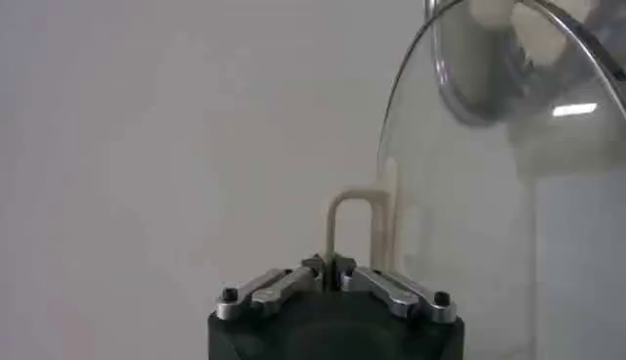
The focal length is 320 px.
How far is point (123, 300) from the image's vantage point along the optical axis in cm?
63.7

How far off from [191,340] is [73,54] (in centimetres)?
57.4

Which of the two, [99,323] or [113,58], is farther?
[99,323]

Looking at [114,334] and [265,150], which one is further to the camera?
[114,334]

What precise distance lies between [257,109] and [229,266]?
0.299 m

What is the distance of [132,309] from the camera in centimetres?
63.9

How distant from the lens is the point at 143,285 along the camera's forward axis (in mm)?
630

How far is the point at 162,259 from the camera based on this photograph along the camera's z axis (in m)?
0.620

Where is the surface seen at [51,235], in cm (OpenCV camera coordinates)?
(-49.8, 10.5, 61.4)

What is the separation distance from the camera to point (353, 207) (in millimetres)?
575

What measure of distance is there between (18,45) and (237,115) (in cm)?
39.2

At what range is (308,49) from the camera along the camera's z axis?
0.550m

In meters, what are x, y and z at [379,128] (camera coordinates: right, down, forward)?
(0.117, -0.089, 0.553)

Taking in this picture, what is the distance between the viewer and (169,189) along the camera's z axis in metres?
0.598

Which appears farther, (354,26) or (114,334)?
(114,334)

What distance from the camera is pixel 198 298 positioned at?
2.057 ft

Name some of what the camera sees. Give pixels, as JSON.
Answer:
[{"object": "glass cover", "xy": [470, 206]}]

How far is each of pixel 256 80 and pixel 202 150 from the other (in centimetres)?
15.8
